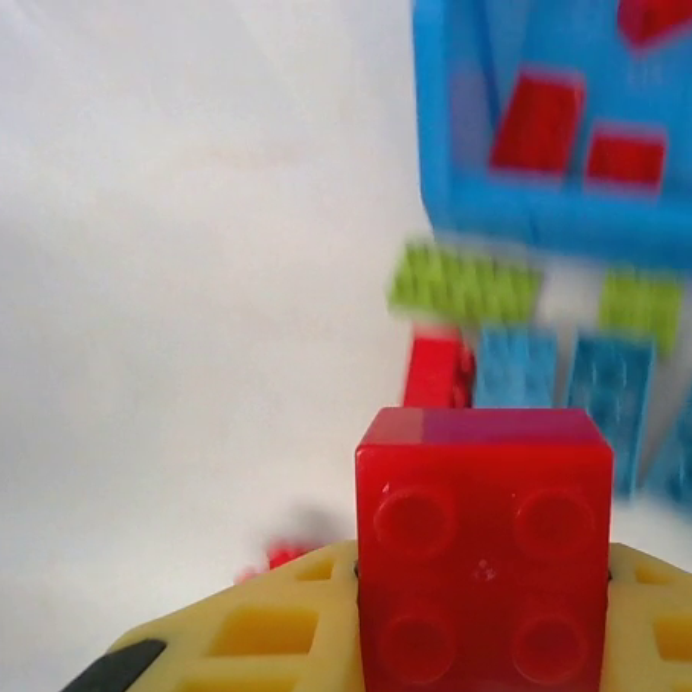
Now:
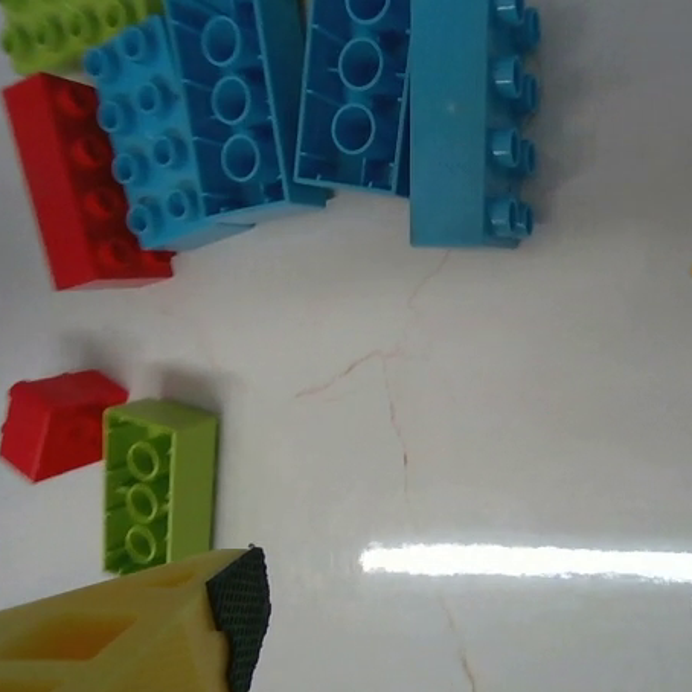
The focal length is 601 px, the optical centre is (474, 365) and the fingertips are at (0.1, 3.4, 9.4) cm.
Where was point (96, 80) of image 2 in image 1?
[487, 352]
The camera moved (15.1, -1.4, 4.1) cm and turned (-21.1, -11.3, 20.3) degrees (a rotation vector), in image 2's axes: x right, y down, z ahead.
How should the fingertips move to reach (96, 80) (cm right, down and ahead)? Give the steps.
Match in image 1: (487, 352)
Lens distortion: small
Corrected for the turn = (487, 352) rotated by (21.1, 11.3, -20.3) degrees = (564, 92)
Parallax in x = 564 - 96 = 468 px
Pixels from centre = 564 - 474 = 90 px
Depth = (focal length · move right - pixels from centre · move ahead) / parallax = (601 · 15.1 - 90 · 4.1) / 468 = (9075.1 - 369) / 468 = 8706.1 / 468 = 18.6 cm
Right of the camera ≈ -11.8 cm
Down from the camera ≈ -9.0 cm
From the fingertips = (right, down, depth) - fingertips = (-11.8, -9.0, 18.6) - (0.1, 3.4, 9.4) = (-11.9, -12.4, 9.2) cm
Between the fingers? no
